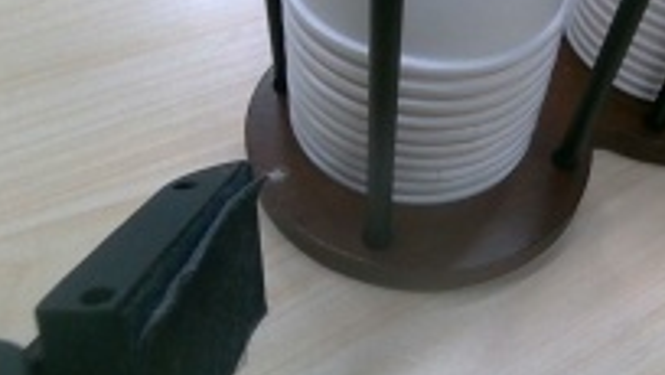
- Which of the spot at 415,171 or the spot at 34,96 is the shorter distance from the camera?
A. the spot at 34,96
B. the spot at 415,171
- B
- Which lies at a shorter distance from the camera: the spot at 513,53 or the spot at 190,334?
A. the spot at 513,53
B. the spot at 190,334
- B
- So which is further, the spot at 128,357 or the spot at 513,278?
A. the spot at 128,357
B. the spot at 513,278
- B
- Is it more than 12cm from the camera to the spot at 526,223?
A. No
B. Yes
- B
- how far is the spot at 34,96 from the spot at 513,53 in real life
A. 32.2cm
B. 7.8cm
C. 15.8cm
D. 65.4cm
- C
